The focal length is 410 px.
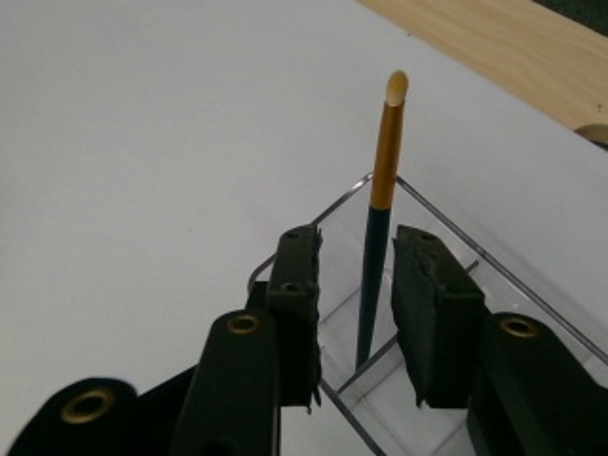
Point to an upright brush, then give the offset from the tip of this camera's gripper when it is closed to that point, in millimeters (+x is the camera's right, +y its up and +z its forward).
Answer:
(379, 236), offset (12, 4, 20)

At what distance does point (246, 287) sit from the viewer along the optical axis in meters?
0.237

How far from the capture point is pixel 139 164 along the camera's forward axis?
28.9cm

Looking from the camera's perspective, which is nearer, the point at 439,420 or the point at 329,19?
the point at 439,420

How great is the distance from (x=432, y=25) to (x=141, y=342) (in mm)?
308

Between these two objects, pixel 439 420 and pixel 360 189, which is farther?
pixel 360 189

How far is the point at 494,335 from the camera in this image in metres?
0.066

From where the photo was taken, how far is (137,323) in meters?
0.242

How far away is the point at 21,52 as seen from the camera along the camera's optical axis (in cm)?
36.4

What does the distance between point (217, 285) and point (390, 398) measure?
0.112 m

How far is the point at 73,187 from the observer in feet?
0.960

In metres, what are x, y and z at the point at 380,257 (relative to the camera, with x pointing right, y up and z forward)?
(0.026, -0.010, 0.141)

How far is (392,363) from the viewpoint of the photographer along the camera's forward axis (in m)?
0.203

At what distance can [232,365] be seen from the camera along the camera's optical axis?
62mm

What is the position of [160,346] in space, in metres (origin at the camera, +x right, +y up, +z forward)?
(-0.080, -0.067, 0.233)

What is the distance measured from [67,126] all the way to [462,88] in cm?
28.8

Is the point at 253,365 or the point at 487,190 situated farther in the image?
the point at 487,190

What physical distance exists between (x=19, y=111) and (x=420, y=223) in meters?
0.324
